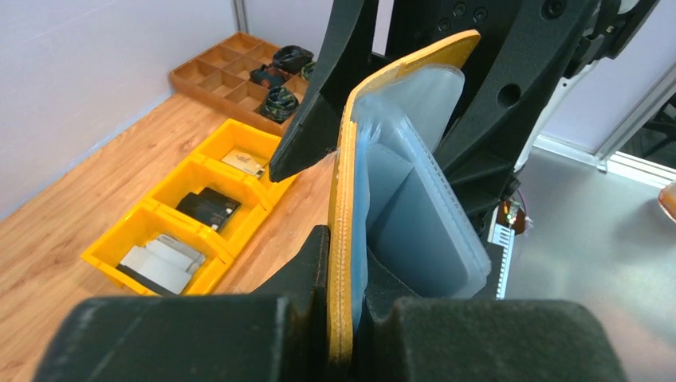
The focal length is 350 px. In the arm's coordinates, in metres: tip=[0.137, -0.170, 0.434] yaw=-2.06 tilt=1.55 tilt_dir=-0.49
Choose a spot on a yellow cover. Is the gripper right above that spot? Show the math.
Yellow cover: at (449, 51)
Spot straight below the gripper: (342, 237)
Offset right in the image: about 0.037 m
Offset up in the image: about 0.049 m
Image right, in the arm's axes = (cos(yaw), sin(yaw)) = (cos(-2.06), sin(-2.06)) = (-0.470, -0.883)
Image up, in the arm's axes = (-sin(yaw), cos(yaw)) = (0.883, -0.470)
Move = offset right * image right + offset up * image up = 0.037 * (-0.470, -0.883) + 0.049 * (0.883, -0.470) = (0.026, -0.056) m
Target = tip + move = (0.137, -0.170) + (0.026, -0.056) = (0.163, -0.226) m
Distance to move = sqrt(0.026^2 + (-0.056)^2) = 0.062 m
Lined up (within 0.02 m)? 0.062 >= 0.02, so no
